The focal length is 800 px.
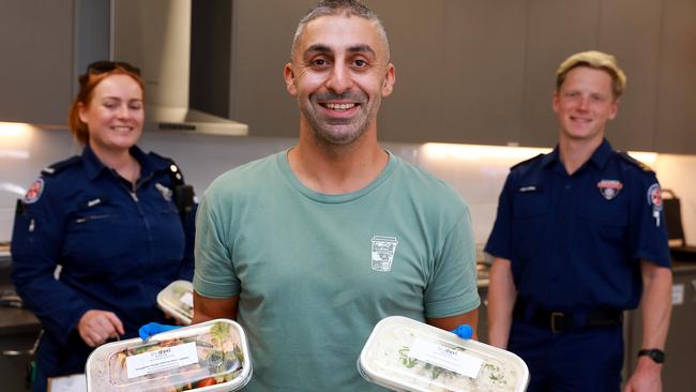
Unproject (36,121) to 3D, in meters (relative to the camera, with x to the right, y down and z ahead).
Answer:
(-1.09, -0.26, 2.83)

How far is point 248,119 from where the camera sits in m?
3.25

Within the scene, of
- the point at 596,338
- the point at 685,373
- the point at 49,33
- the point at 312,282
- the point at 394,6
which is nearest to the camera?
the point at 312,282

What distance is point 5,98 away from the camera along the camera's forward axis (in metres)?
2.76

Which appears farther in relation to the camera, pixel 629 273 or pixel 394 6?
pixel 394 6

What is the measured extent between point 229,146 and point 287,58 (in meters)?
0.59

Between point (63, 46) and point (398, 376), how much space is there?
85.8 inches

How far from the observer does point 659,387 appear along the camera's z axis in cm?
225

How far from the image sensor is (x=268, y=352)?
4.27 feet

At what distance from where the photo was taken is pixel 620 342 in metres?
2.32

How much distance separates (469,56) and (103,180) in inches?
84.3

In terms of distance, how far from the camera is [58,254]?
7.16 ft

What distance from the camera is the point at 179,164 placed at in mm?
3561

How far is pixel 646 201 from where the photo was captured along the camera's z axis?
7.66 ft

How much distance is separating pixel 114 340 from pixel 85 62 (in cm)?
123

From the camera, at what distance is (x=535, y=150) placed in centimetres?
466

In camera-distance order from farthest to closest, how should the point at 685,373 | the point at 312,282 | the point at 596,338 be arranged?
the point at 685,373, the point at 596,338, the point at 312,282

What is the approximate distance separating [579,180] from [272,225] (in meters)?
1.39

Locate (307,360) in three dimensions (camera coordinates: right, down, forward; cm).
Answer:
(-6, 26, 128)

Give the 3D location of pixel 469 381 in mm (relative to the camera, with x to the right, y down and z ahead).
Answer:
(172, 263, 1139)

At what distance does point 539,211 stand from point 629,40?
2.31 metres

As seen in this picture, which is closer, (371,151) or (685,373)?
(371,151)

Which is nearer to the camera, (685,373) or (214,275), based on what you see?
(214,275)
